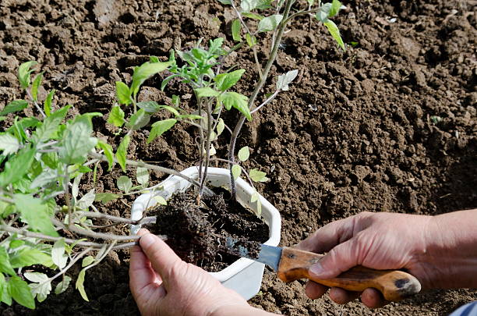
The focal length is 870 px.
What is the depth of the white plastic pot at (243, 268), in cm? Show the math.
Opposite edges: (133, 201), (263, 275)
Actual size ≈ 14.9 cm
Size in pixels = √((263 − 133)² + (275 − 201)²) = 150 px
Depth = focal length × actual size / size in pixels = 870 × 14.9 / 150 = 86.4 cm
